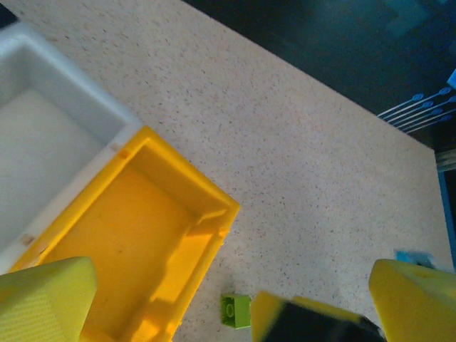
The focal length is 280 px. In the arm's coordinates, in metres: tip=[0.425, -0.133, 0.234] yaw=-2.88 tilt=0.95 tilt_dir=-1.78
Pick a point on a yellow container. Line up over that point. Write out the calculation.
Yellow container: at (151, 221)
Going straight down, the gripper lands at: (111, 268)
Gap right in the image ≈ 0.034 m
Gap up in the image ≈ 0.050 m
Image right, in the arm's axes = (cos(yaw), sin(yaw)) = (cos(-2.88), sin(-2.88)) = (-0.966, -0.259)
Image up, in the arm's axes = (-sin(yaw), cos(yaw)) = (0.259, -0.966)
Move = gap right × image right + gap up × image up = 0.034 × (-0.966, -0.259) + 0.050 × (0.259, -0.966) = (-0.020, -0.057) m
New position = tip + move = (0.425, -0.133) + (-0.020, -0.057) = (0.405, -0.190) m
Length of the move = √((-0.020)² + (-0.057)²) = 0.060 m
Lined up before the move (within 0.02 m)? 0.060 ≥ 0.02, so no
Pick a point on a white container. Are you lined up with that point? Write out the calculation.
White container: at (64, 127)
Going straight down, the gripper lands at: (111, 268)
Gap right in the image ≈ -0.065 m
Gap up in the image ≈ 0.135 m
Image right, in the arm's axes = (cos(yaw), sin(yaw)) = (cos(-2.88), sin(-2.88)) = (-0.966, -0.259)
Image up, in the arm's axes = (-sin(yaw), cos(yaw)) = (0.259, -0.966)
Move = gap right × image right + gap up × image up = -0.065 × (-0.966, -0.259) + 0.135 × (0.259, -0.966) = (0.098, -0.114) m
New position = tip + move = (0.425, -0.133) + (0.098, -0.114) = (0.523, -0.247) m
Length of the move = √(0.098² + (-0.114)²) = 0.150 m
Lined up (within 0.02 m)? 0.150 ≥ 0.02, so no
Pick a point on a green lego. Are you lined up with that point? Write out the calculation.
Green lego: at (235, 304)
Going straight down, the gripper lands at: (111, 268)
Gap right in the image ≈ 0.125 m
Gap up in the image ≈ -0.035 m
Image right, in the arm's axes = (cos(yaw), sin(yaw)) = (cos(-2.88), sin(-2.88)) = (-0.966, -0.259)
Image up, in the arm's axes = (-sin(yaw), cos(yaw)) = (0.259, -0.966)
Move = gap right × image right + gap up × image up = 0.125 × (-0.966, -0.259) + (-0.035) × (0.259, -0.966) = (-0.130, 0.001) m
New position = tip + move = (0.425, -0.133) + (-0.130, 0.001) = (0.295, -0.132) m
Length of the move = √((-0.130)² + 0.001²) = 0.130 m
Lined up (within 0.02 m)? 0.130 ≥ 0.02, so no
